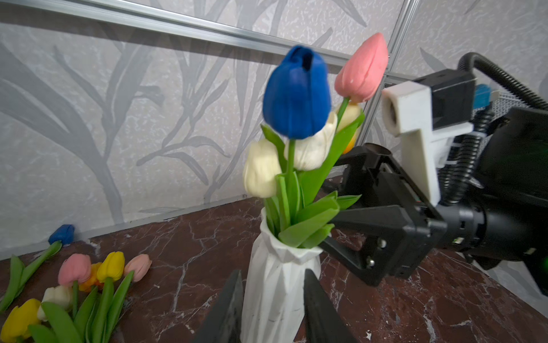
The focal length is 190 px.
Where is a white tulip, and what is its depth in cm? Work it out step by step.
Position in the image: (261, 168)
Edges: (245, 164), (280, 173)
Size in pixels = sqrt((280 - 245)**2 + (173 - 164)**2) = 36 px
True size ~ 2.9 cm
Distance from the camera = focal length * true size / size in pixels = 190 * 2.9 / 36 = 15.3 cm
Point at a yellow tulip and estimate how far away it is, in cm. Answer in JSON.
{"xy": [111, 269], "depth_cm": 31.1}
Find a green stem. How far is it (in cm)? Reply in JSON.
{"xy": [347, 99], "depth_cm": 15.5}
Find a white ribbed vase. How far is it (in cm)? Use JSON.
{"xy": [273, 315], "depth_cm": 20.4}
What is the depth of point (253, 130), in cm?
54.2
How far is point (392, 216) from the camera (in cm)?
13.4
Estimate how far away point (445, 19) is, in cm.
53.7
